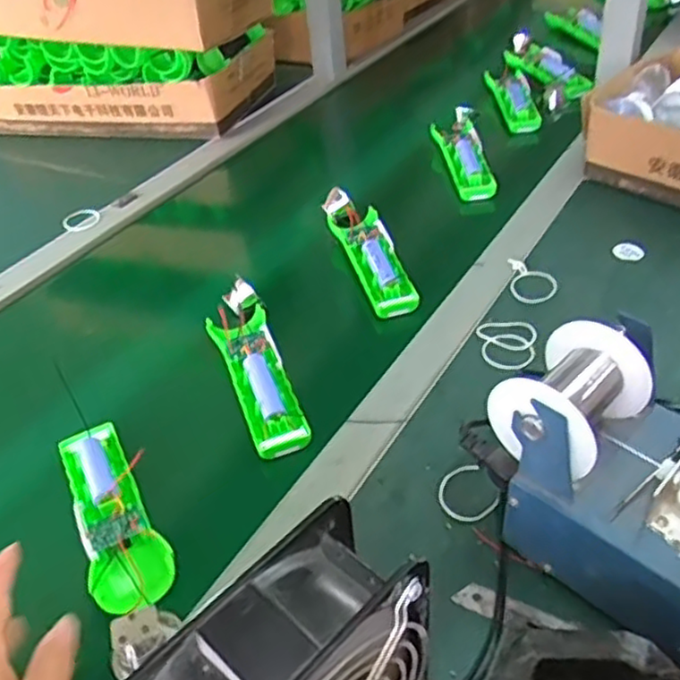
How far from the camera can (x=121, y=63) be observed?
0.965 m

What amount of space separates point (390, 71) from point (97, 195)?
1.965 feet

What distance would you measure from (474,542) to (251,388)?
211 mm

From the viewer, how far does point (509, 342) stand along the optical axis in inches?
23.76

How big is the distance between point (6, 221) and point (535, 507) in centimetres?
96.7

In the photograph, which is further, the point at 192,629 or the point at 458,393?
the point at 458,393

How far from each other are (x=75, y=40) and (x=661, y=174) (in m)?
0.776

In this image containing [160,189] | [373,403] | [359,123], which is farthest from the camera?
[359,123]

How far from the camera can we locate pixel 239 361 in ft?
1.925

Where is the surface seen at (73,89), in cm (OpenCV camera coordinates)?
(-38.3, -36.0, 100.4)

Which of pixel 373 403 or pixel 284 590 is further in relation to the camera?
pixel 373 403

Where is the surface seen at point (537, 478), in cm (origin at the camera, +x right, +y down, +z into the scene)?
(11.4, 8.0, 40.1)

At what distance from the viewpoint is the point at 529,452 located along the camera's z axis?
400 mm

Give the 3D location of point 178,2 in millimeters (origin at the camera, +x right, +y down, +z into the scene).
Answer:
(-200, -418, 863)

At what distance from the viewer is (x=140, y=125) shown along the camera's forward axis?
3.350 feet

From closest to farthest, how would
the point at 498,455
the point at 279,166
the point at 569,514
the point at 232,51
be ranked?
the point at 569,514, the point at 498,455, the point at 232,51, the point at 279,166

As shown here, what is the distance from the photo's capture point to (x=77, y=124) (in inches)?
41.60

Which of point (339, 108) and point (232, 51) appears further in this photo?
point (339, 108)

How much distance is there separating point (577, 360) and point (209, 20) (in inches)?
27.76

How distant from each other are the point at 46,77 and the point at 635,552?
102.9cm

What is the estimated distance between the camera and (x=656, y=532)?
0.376 meters

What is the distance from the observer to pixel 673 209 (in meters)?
0.724

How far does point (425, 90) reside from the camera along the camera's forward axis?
1431 mm
